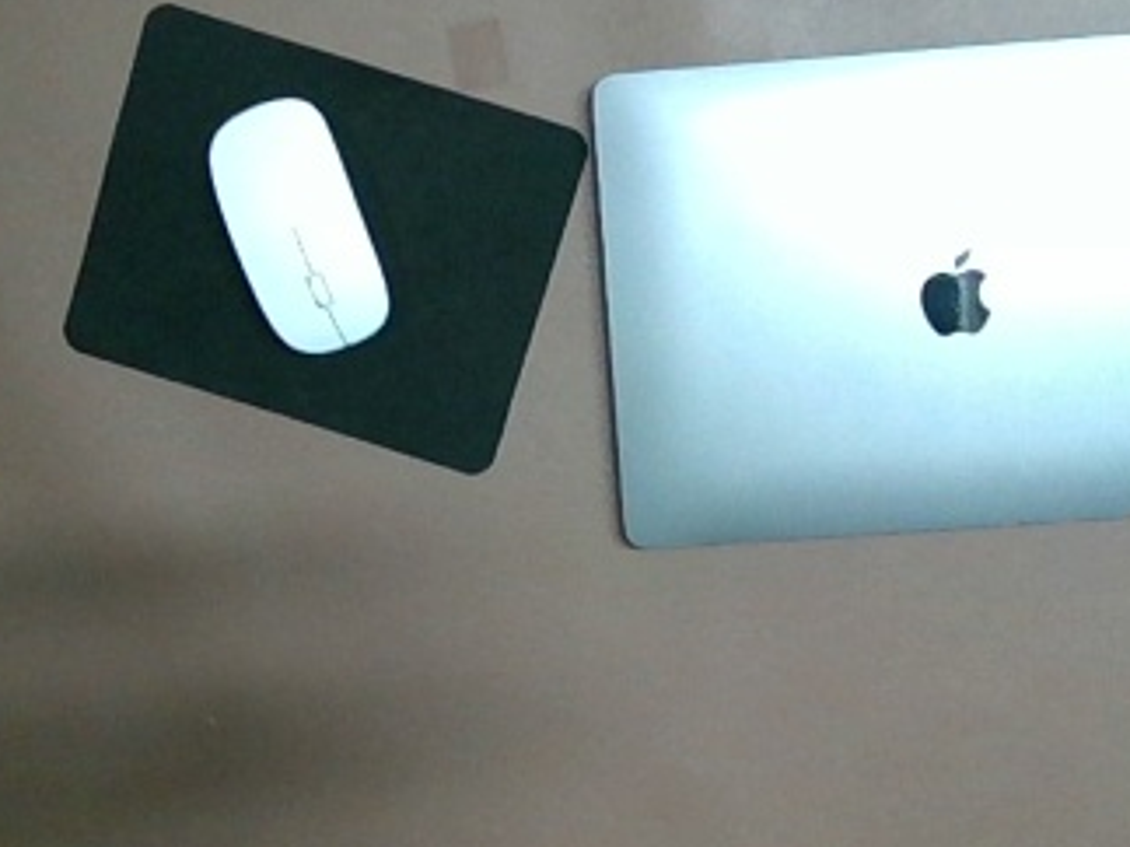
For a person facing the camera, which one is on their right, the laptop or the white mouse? the white mouse
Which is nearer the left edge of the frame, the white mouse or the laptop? the white mouse
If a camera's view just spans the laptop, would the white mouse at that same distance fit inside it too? yes
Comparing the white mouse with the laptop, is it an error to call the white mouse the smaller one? no
